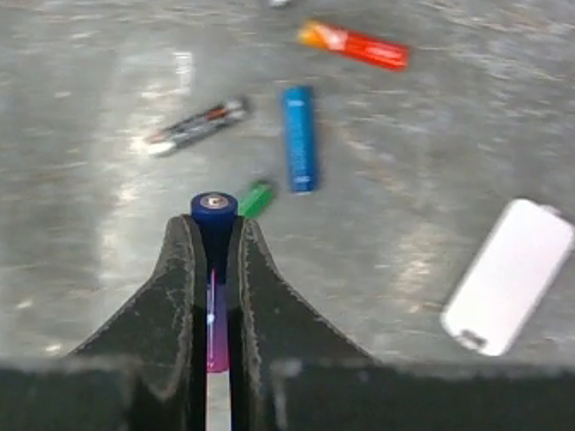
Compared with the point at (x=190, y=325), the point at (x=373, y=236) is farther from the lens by 7.4 inches.
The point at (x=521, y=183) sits 10.7 inches from the camera.
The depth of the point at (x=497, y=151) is 10.7 inches.
